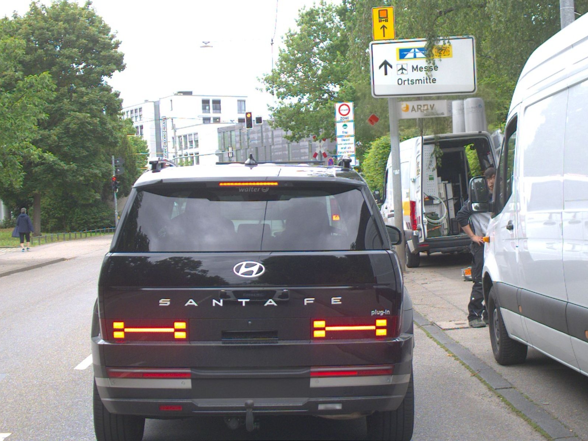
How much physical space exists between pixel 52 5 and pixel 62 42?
7.72 ft

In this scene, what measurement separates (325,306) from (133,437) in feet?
5.10

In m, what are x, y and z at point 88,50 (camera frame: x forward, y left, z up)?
(59.09, 9.68, 7.91)

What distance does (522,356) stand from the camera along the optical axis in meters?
10.5

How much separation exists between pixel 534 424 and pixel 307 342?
8.11 feet

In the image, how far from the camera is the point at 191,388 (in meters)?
6.68

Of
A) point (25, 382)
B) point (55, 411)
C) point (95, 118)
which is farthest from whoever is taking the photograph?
point (95, 118)

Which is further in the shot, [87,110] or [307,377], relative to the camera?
[87,110]

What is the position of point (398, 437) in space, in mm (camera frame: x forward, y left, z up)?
(7467, -619, -1277)

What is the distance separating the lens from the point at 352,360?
665 cm

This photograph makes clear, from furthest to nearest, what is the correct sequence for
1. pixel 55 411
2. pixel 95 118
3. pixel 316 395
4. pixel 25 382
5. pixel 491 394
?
pixel 95 118
pixel 25 382
pixel 491 394
pixel 55 411
pixel 316 395

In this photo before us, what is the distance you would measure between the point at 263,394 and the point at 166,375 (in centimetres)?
54

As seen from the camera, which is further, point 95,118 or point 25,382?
point 95,118

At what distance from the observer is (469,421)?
8630 mm

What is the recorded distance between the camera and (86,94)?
59252 mm

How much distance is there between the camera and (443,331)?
14.1m

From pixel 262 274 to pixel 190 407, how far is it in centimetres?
81

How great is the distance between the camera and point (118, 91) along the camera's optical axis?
198 ft

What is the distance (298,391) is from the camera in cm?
668

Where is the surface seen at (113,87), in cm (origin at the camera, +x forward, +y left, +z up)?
(6100, 877, 642)

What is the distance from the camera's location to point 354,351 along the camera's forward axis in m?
6.64

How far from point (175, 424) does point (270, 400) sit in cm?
103

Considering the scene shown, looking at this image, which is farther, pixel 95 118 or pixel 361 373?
pixel 95 118
